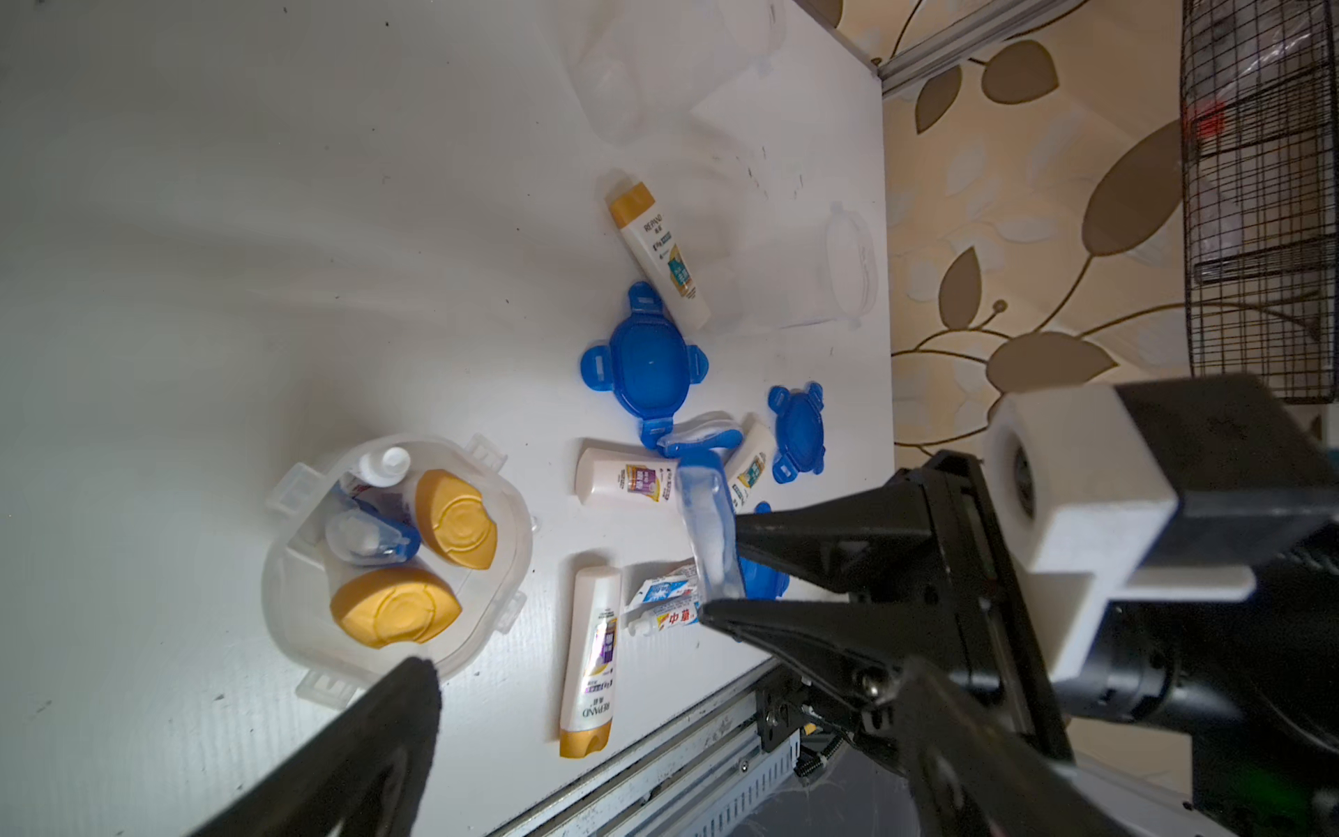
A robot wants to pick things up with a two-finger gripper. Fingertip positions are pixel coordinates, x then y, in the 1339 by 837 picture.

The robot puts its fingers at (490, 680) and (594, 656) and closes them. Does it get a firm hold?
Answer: No

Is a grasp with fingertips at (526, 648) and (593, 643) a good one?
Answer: No

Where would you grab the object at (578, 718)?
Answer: [[539, 674], [626, 645]]

